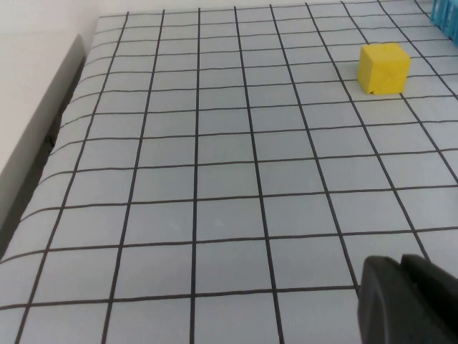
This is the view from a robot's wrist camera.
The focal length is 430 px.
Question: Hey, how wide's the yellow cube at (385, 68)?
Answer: 5.1 centimetres

